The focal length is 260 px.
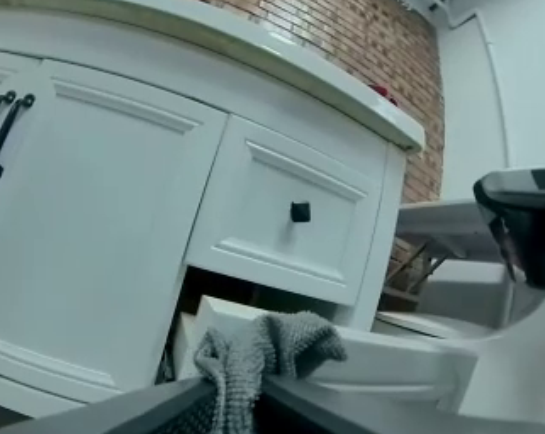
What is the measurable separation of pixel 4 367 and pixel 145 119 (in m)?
0.386

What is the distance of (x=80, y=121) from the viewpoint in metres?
0.269

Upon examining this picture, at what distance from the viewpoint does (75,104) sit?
0.267 meters

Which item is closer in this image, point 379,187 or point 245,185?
point 245,185

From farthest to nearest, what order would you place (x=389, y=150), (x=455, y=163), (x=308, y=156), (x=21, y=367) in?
(x=455, y=163)
(x=389, y=150)
(x=308, y=156)
(x=21, y=367)

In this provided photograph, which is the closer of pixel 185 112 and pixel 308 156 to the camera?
pixel 185 112

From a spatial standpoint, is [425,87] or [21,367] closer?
[21,367]

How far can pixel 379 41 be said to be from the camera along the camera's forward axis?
4.189 feet

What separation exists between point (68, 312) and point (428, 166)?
1568mm

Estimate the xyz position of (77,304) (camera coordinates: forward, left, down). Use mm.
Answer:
(247, 239, 106)

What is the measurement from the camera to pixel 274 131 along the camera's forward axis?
0.387 metres

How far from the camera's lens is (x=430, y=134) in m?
1.374

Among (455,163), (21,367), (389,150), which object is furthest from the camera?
(455,163)

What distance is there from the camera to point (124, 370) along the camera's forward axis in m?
0.261

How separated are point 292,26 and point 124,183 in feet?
3.693

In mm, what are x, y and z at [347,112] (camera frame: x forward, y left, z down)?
(456, -137, -188)

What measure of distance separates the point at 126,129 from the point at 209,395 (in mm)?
330

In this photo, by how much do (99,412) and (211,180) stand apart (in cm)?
31.0

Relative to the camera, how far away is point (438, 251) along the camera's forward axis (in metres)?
0.949

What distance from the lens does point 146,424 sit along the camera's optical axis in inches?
2.02

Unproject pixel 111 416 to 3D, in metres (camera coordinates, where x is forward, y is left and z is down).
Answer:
(0.052, 0.045, 0.058)

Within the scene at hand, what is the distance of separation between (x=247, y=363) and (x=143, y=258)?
25.0cm

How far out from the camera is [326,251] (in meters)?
0.415
